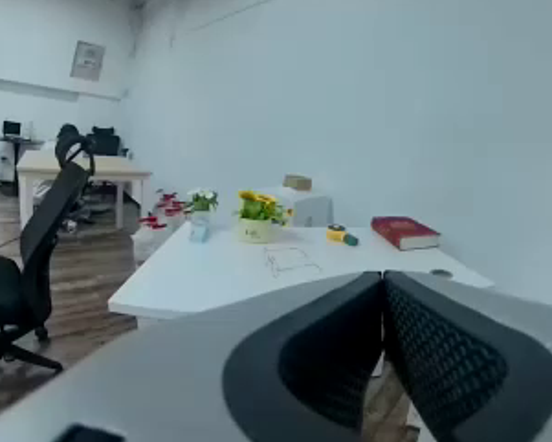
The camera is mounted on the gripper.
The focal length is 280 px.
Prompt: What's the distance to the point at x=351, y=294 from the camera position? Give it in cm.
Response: 9.8 cm

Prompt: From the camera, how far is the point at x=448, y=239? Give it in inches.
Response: 42.9 in

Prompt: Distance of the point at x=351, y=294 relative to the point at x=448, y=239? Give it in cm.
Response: 122.4 cm

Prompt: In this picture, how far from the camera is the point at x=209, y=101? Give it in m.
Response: 2.444 m

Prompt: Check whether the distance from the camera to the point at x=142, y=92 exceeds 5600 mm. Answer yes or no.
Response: No

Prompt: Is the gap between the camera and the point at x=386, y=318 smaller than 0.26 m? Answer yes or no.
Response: Yes

